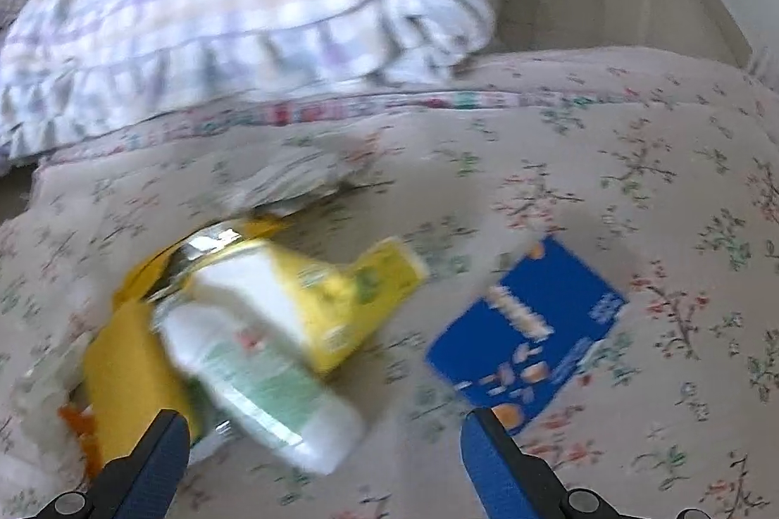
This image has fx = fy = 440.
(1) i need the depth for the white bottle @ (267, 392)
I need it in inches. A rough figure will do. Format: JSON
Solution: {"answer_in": 8}
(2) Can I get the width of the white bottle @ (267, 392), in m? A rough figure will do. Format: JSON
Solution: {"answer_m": 0.04}
